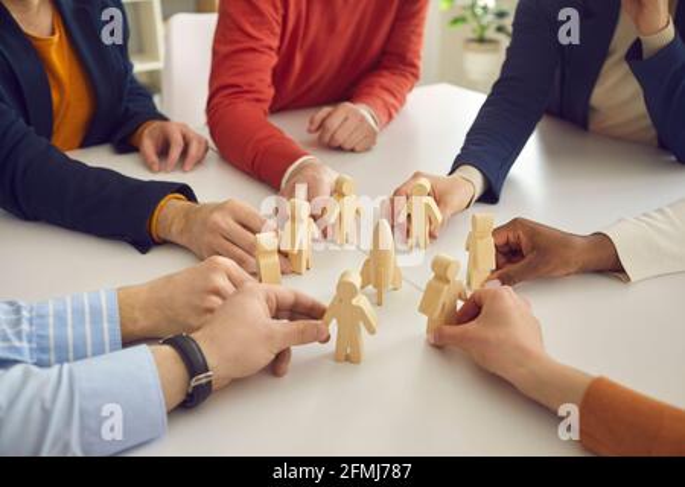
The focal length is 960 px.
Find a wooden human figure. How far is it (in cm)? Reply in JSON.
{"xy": [350, 318], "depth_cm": 93.1}
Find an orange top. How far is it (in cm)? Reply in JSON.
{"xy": [66, 87], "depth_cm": 147.5}
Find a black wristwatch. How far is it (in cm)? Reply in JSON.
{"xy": [194, 369], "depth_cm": 88.1}
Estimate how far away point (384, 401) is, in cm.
90.1
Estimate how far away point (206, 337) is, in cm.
91.3
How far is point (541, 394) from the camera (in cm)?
88.4
